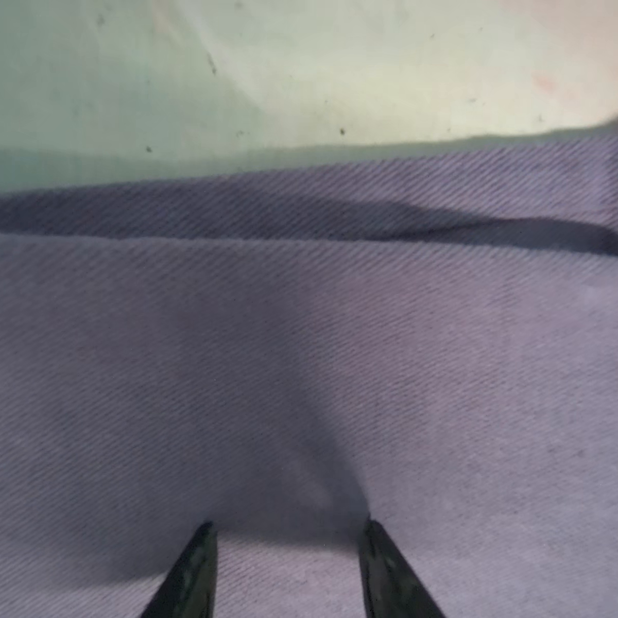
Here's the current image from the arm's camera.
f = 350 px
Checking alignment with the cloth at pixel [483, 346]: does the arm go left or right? right
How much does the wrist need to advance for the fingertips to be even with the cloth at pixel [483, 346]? approx. 0.6 inches
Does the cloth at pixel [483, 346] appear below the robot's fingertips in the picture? no
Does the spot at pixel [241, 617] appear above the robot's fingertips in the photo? no
